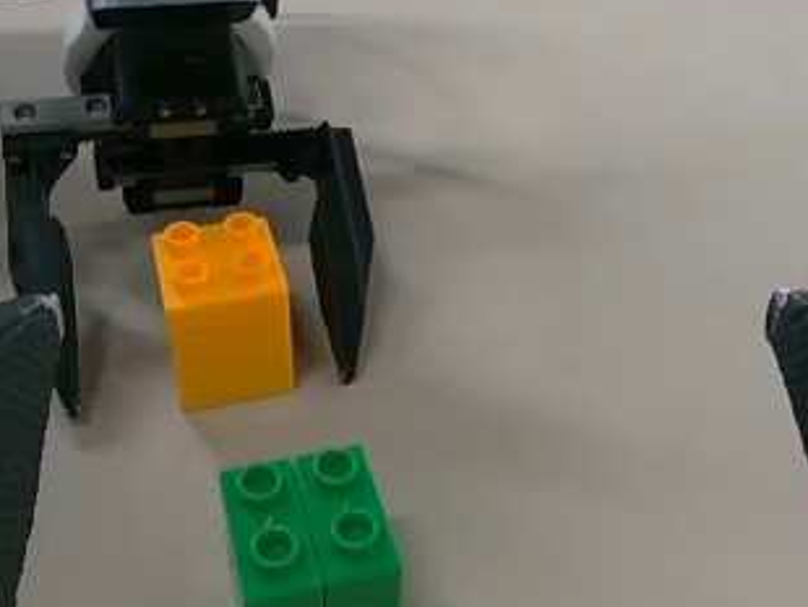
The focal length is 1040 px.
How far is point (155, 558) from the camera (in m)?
0.23
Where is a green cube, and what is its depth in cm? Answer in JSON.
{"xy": [314, 566], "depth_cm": 18.1}
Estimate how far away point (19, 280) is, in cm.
27.2
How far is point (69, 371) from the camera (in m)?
0.27
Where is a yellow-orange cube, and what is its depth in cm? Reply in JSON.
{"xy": [220, 306], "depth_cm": 24.2}
